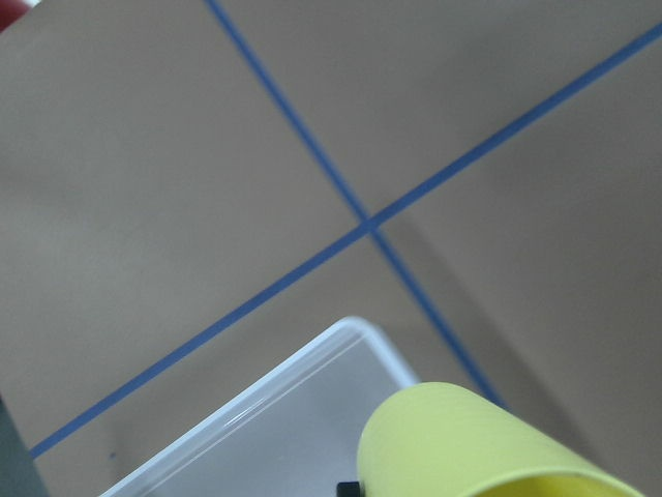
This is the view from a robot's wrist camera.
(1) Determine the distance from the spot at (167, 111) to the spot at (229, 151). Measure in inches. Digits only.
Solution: 3.1
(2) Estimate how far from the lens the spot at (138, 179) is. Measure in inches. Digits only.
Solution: 18.2
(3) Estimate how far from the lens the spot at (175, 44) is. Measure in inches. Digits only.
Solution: 18.4
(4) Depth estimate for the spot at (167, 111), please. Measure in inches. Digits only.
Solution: 18.2
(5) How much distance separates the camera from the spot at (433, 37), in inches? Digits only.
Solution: 16.4
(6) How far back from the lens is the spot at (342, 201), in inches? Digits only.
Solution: 16.5
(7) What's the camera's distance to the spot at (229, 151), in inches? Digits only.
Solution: 17.6
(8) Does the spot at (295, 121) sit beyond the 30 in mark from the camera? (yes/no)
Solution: no
